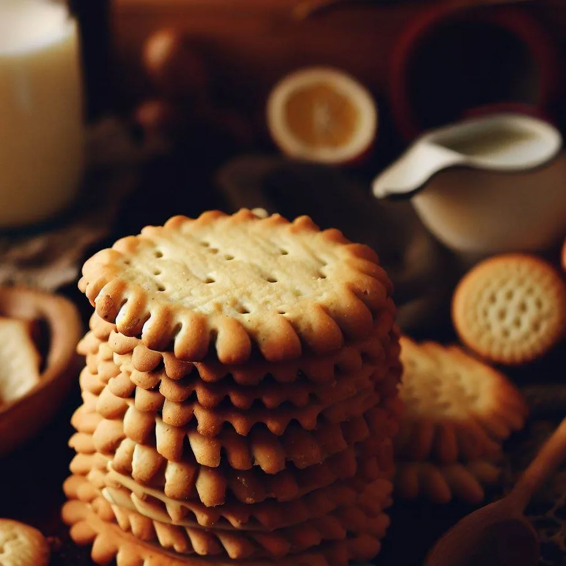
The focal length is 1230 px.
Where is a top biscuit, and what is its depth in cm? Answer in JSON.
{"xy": [238, 288], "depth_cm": 27.5}
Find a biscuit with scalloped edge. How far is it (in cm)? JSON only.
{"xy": [227, 537], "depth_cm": 28.4}
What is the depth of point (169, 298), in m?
0.27
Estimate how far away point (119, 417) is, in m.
0.28
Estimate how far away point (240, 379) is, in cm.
26.3
